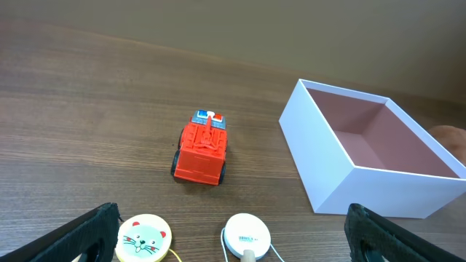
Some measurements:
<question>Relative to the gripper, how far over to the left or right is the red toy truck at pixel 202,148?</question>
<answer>left: 3.2 cm</answer>
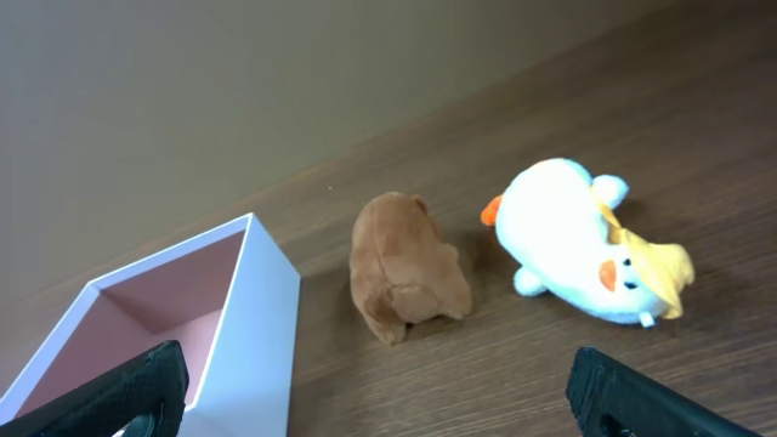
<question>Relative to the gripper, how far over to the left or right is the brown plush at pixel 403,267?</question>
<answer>right: 1.1 cm</answer>
